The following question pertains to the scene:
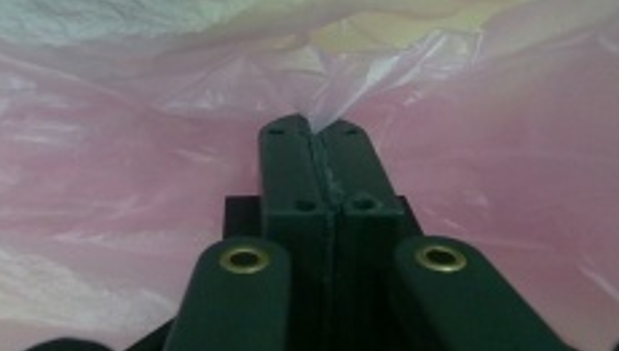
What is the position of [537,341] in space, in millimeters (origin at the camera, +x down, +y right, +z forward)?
(16, 22, 61)

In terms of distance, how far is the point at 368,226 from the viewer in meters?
0.081

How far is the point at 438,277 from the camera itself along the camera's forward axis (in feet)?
0.233

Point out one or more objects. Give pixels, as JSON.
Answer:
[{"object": "pink film", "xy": [30, 68]}]

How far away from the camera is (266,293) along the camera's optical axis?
67 mm

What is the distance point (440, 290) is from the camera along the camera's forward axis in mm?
69

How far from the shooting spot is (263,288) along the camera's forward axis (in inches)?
2.67

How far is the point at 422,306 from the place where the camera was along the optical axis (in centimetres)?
6.7

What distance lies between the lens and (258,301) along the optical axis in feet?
0.214

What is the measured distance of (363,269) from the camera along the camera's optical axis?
0.271 feet
